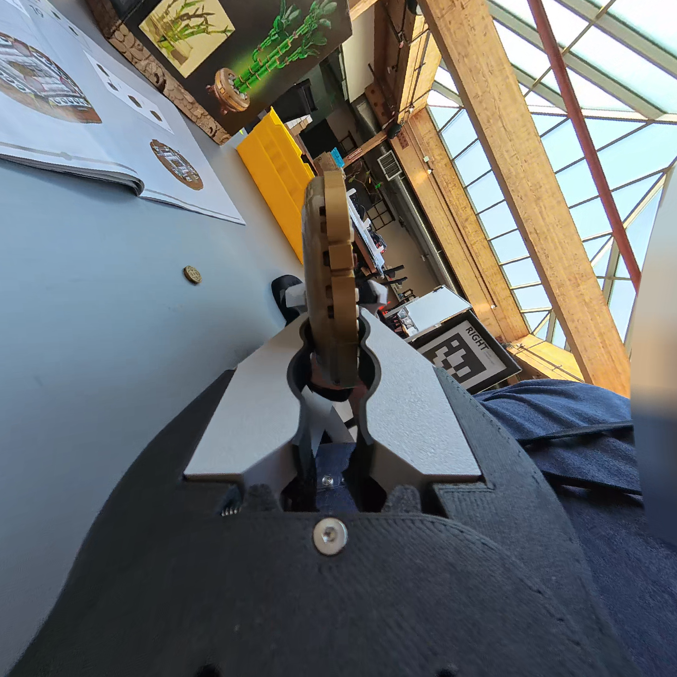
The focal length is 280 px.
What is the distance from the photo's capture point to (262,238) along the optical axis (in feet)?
1.486

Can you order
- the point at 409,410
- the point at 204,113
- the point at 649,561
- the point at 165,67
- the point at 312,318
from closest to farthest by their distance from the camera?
the point at 409,410 → the point at 312,318 → the point at 649,561 → the point at 165,67 → the point at 204,113

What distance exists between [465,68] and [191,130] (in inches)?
193.20

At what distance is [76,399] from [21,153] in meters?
0.133

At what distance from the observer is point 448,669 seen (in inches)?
1.46

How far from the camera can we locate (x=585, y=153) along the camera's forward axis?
12.284ft

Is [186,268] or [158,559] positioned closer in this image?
[158,559]

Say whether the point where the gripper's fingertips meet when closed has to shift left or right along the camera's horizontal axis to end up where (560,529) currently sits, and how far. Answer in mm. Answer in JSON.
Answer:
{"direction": "right", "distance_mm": 43}

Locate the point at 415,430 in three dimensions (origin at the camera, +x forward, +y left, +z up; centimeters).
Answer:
(7.3, -2.0, -2.4)

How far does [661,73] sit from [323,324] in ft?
24.220

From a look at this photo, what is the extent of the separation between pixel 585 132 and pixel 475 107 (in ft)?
4.694

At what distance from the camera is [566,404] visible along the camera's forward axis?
30.0 cm

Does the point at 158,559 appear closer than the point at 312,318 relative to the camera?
Yes

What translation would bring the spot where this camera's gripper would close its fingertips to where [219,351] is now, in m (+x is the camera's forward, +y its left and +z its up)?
(0.070, 0.093, -0.024)

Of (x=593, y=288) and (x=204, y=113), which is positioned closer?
(x=204, y=113)

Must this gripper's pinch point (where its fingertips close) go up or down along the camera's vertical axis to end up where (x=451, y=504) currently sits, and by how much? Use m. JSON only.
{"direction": "down", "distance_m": 0.048}

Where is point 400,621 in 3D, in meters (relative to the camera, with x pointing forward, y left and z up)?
(0.041, -0.009, -0.041)

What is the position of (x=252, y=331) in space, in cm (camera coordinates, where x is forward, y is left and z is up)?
(28.3, 8.5, 0.6)

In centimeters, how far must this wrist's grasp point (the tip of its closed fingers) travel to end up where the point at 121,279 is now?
13.4

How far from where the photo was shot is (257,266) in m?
0.375

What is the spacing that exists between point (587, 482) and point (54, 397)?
1.027 feet

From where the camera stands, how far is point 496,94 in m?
3.674

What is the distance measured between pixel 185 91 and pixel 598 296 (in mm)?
5445

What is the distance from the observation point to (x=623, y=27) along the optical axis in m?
3.989

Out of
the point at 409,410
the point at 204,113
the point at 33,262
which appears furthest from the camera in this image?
the point at 204,113

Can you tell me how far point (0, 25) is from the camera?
16.3 cm

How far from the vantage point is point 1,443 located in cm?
9.6
